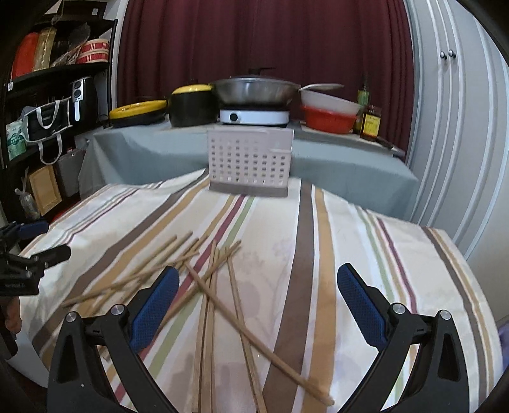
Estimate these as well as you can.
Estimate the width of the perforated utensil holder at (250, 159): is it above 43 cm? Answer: no
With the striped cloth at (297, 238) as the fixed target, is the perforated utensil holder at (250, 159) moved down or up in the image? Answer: down
